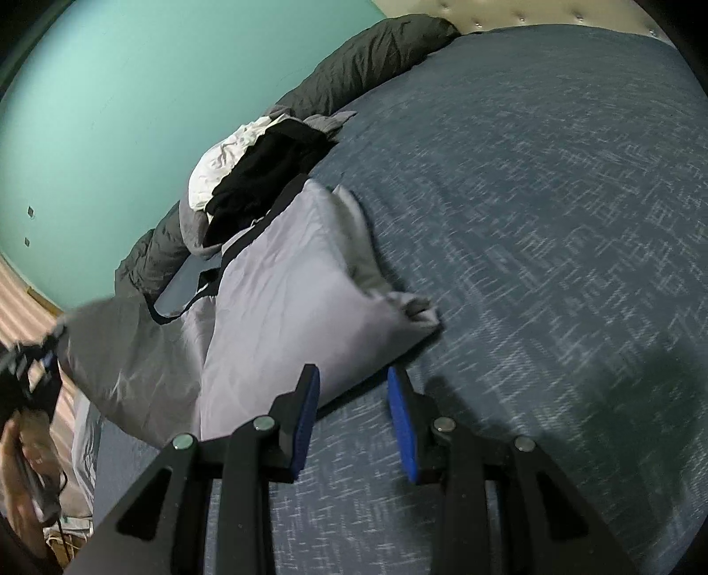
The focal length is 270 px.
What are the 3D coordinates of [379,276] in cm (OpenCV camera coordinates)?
(1.8, -1.9, 19.3)

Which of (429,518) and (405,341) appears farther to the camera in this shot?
(405,341)

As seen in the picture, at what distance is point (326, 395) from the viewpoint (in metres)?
0.153

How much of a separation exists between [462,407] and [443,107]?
0.415m

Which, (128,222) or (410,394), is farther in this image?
(128,222)

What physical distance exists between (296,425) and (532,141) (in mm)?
274

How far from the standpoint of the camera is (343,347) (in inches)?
5.60

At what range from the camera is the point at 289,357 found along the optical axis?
0.155 metres

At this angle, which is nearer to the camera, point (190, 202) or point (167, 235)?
point (190, 202)

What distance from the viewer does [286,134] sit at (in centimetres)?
51.1

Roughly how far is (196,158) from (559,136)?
1.299 metres

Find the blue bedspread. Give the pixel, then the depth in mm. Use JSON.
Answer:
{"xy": [553, 199], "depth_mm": 135}

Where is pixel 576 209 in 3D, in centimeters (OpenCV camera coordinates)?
(13.7, -5.9, 12.0)

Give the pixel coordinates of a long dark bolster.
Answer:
(367, 62)

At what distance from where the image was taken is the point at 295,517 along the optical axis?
0.419 ft

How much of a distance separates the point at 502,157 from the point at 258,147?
525 mm

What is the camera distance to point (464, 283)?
151 millimetres

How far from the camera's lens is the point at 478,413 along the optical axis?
106 millimetres

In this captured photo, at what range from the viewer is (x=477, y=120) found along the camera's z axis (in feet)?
0.811
